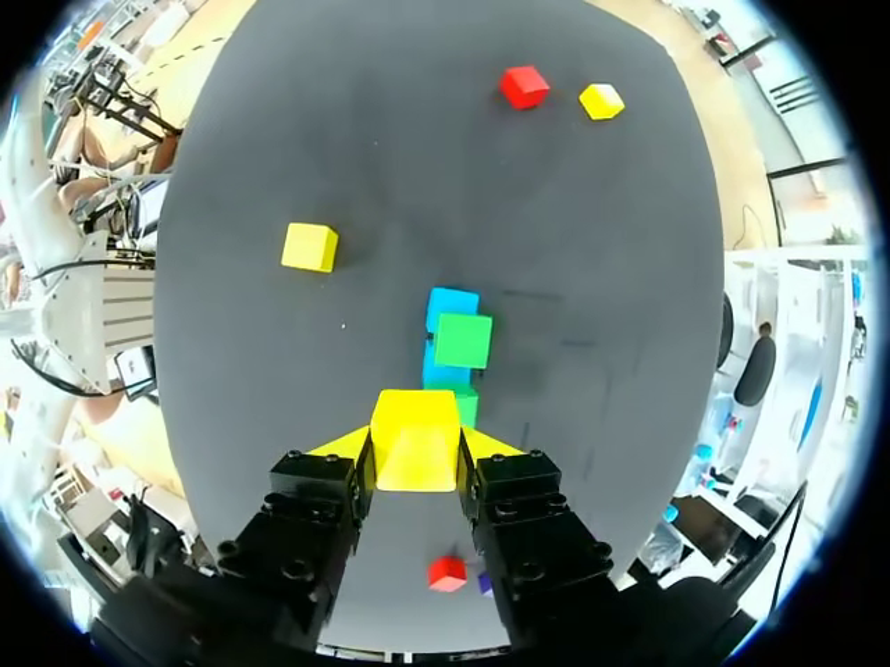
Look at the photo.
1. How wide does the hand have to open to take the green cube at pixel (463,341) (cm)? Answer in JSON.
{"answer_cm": 3.2}
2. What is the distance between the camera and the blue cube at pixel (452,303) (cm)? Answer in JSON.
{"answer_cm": 19.1}
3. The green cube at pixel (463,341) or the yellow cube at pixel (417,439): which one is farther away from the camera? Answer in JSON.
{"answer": "green cube"}
